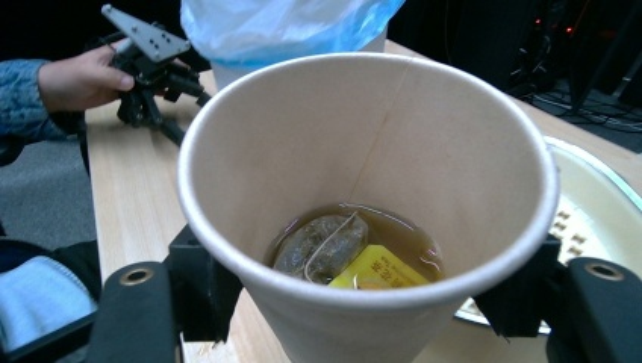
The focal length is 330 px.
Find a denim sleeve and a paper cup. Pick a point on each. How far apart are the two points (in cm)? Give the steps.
Denim sleeve: at (28, 124), depth ≈ 41.0 cm
Paper cup: at (382, 132), depth ≈ 11.3 cm
Difference in the image plane ≈ 39.2 cm
Depth difference = 41.0 − 11.3 = 29.7 cm
Total distance = √(difference in the image plane² + depth difference²) = √(39.2² + 29.7²) = 49.2 cm
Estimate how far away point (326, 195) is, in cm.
14.2
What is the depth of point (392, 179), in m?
0.13
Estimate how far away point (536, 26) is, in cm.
164.2
